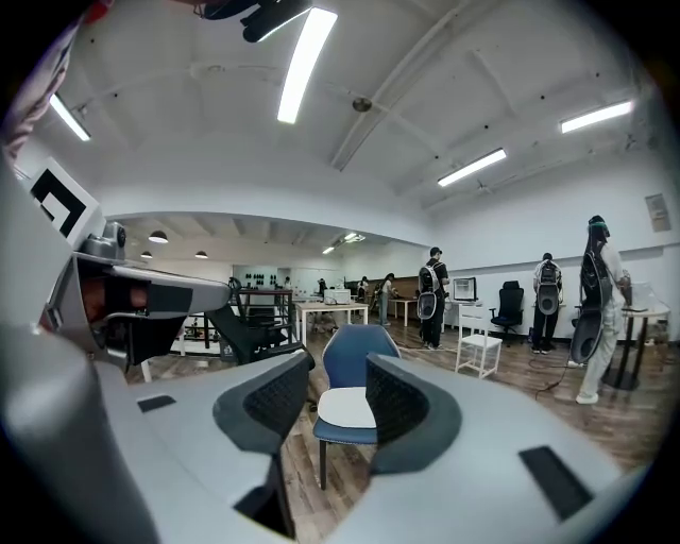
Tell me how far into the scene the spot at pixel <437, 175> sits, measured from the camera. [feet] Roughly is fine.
9 feet
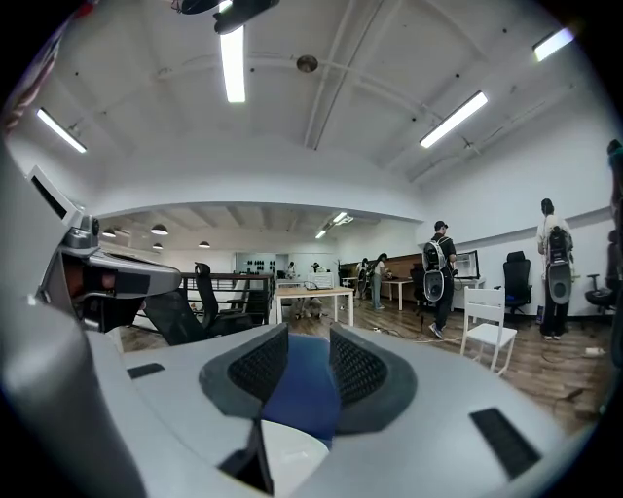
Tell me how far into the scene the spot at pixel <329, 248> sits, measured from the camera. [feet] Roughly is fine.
18 feet
